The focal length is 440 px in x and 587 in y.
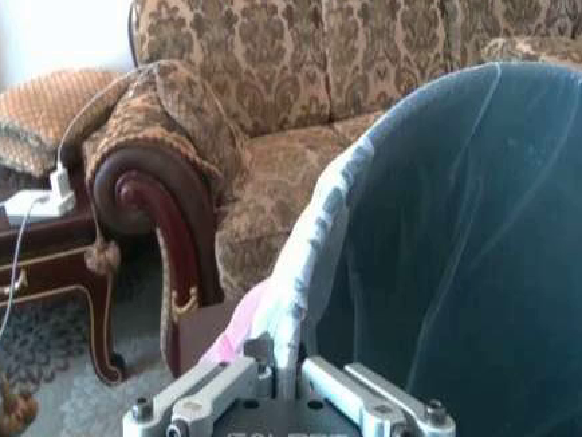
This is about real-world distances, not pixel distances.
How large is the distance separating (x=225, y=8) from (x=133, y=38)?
40.3 centimetres

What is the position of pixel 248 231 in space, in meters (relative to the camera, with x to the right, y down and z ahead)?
(-0.127, 0.027, 1.273)

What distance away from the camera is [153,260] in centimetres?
195.6

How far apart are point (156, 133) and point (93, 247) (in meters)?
0.321

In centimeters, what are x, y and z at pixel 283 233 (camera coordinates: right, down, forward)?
(-2.6, 3.2, 127.5)

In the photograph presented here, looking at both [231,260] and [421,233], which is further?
[231,260]

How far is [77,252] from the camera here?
1295 mm

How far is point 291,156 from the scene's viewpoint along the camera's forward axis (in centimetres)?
155.2

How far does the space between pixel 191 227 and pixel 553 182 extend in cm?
110.6

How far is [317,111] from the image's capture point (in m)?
1.821

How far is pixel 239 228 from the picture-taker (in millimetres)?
1277

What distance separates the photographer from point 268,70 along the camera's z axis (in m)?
1.750

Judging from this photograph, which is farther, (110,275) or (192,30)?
(192,30)

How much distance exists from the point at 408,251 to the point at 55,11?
2.000 m

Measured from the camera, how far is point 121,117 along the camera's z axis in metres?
1.316

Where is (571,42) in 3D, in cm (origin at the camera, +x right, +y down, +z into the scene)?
(106.9, -50.8, 175.7)

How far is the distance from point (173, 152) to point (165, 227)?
0.542 ft

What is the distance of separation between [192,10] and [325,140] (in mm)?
640

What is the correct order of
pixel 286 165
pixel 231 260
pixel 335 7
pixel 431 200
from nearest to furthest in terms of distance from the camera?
pixel 431 200 → pixel 231 260 → pixel 286 165 → pixel 335 7

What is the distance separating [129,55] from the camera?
1900 mm

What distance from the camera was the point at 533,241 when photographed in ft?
0.871

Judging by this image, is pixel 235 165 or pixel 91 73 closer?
pixel 235 165

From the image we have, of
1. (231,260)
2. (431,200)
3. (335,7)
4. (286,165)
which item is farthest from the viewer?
(335,7)
